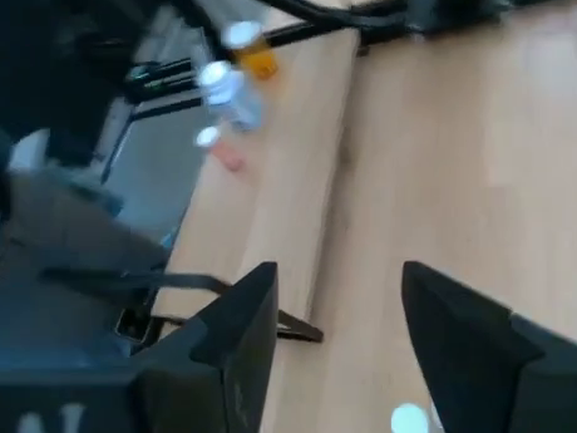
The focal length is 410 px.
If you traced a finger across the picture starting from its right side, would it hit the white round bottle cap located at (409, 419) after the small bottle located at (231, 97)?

No.

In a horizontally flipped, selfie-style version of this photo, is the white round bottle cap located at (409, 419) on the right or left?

Left.

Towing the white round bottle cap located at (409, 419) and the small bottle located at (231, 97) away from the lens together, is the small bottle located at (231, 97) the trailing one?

No.

